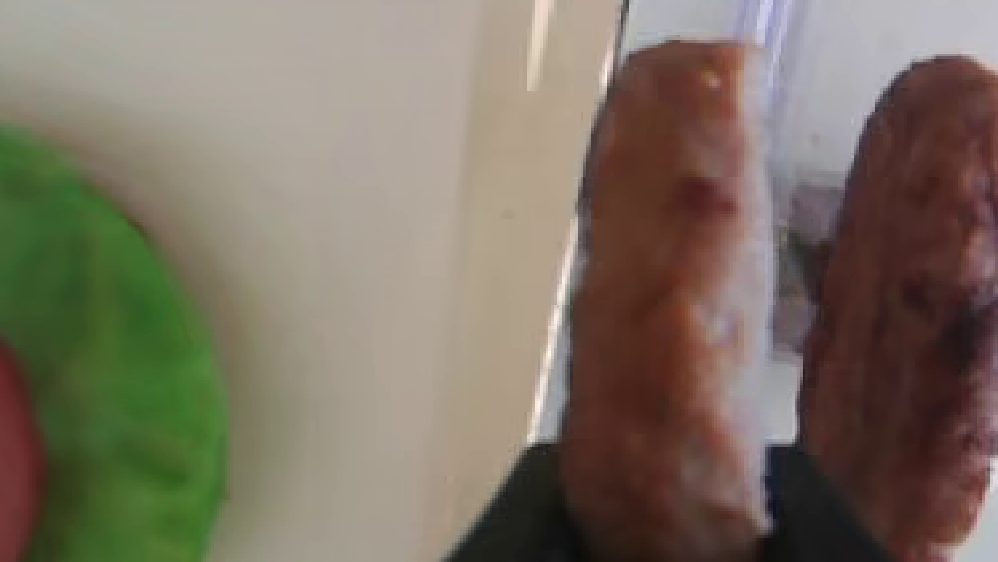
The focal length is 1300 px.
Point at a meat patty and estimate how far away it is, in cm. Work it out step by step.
Location: (662, 445)
Edge pixels: (564, 491), (759, 496)
Apparent size = sqrt((759 - 564)^2 + (496 - 491)^2) = 195 px
Real size: about 1.5 cm
Distance from the camera = focal length * real size / apparent size = 1300 * 1.5 / 195 = 10.0 cm
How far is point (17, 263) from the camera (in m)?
0.23
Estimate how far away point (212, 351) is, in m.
0.26
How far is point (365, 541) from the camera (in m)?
0.27
